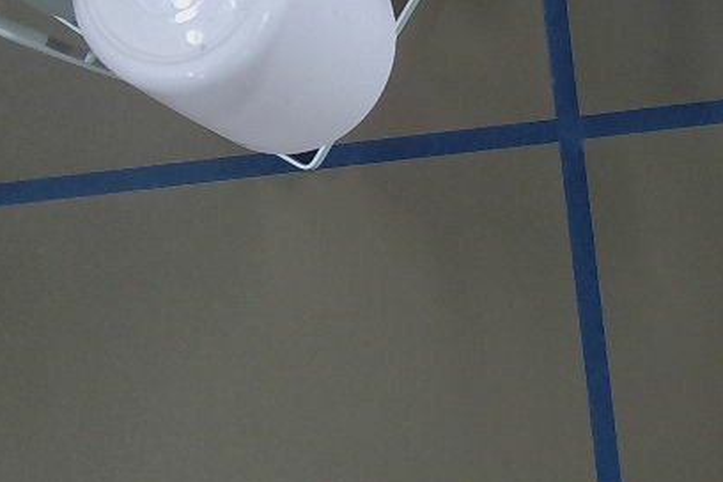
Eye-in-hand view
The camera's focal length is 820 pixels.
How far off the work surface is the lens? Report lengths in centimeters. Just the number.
36
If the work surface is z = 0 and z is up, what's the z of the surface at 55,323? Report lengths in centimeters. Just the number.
0
